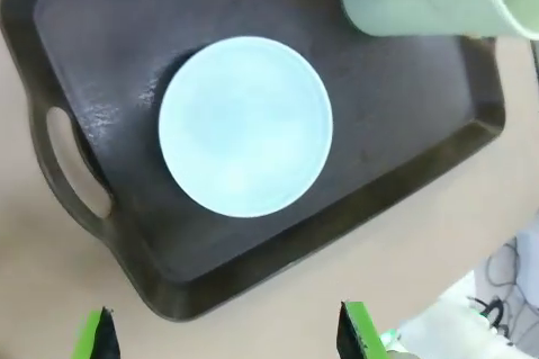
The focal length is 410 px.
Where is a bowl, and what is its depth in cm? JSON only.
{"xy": [244, 126], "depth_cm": 24.9}
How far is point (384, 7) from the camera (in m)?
0.253
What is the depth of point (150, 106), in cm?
27.9
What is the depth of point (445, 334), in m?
0.549
